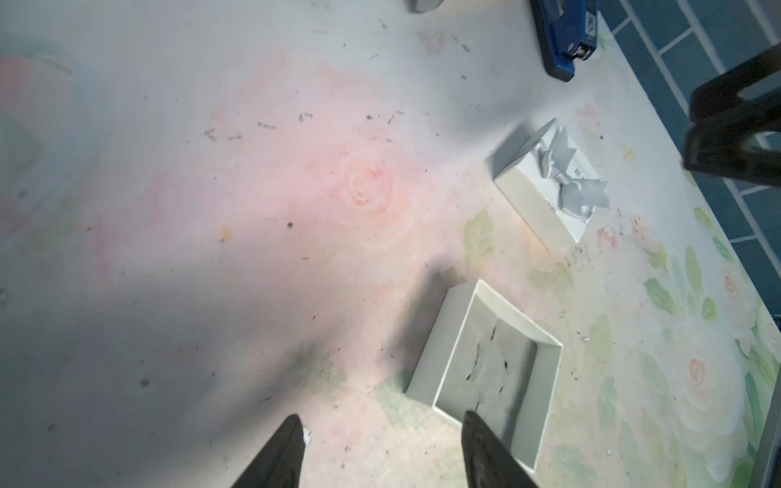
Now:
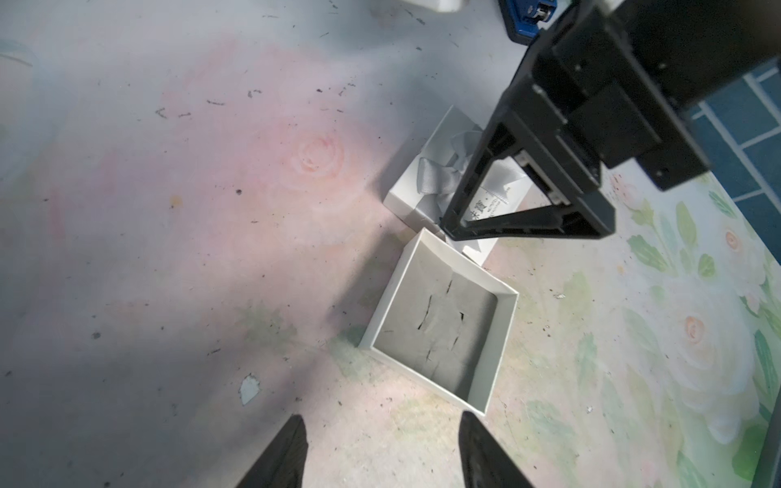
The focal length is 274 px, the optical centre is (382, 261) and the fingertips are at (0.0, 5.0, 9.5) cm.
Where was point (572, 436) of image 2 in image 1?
[594, 480]
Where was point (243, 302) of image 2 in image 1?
[294, 346]
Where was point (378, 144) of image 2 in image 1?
[425, 178]
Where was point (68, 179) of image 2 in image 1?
[113, 207]
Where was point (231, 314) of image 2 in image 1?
[282, 358]
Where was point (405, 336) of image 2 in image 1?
[457, 387]
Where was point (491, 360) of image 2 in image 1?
[537, 413]
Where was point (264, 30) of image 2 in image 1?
[315, 48]
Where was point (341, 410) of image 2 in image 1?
[388, 459]
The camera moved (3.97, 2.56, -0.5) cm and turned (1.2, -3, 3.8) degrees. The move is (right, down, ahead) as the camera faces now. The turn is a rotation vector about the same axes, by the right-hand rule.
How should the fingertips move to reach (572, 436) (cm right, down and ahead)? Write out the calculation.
Match in image 1: (594, 480)
Lens distortion: small
With the camera's turn undone = (594, 480) rotated by (-1.2, 3, -3.8) degrees = (637, 484)
Parallax in x = 637 - 572 = 65 px
Pixels from centre = 637 - 382 = 255 px
Depth = (focal length * move right - pixels from centre * move ahead) / parallax = (274 * 3.97 - 255 * (-0.5)) / 65 = (1087.78 - (-127.5)) / 65 = 1215.28 / 65 = 18.7 cm
Right of the camera ≈ 13.1 cm
Down from the camera ≈ 11.2 cm
Offset = (right, down, depth) - fingertips = (13.1, 11.2, 18.7) - (0.0, 5.0, 9.5) = (13.1, 6.2, 9.2) cm
Between the fingers? no
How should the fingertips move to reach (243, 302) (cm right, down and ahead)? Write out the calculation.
Match in image 1: (294, 346)
Lens distortion: small
With the camera's turn undone = (294, 346) rotated by (-1.2, 3, -3.8) degrees = (315, 356)
Parallax in x = 315 - 243 = 72 px
Pixels from centre = 315 - 382 = -67 px
Depth = (focal length * move right - pixels from centre * move ahead) / parallax = (274 * 3.97 - (-67) * (-0.5)) / 72 = (1087.78 - 33.5) / 72 = 1054.28 / 72 = 14.6 cm
Right of the camera = (x - centre x) * depth / focal length = (243 - 382) * 14.6 / 274 = -7.4 cm
Down from the camera = (y - centre y) * depth / focal length = (302 - 261) * 14.6 / 274 = 2.2 cm
Offset = (right, down, depth) - fingertips = (-7.4, 2.2, 14.6) - (0.0, 5.0, 9.5) = (-7.4, -2.8, 5.1) cm
Between the fingers? no
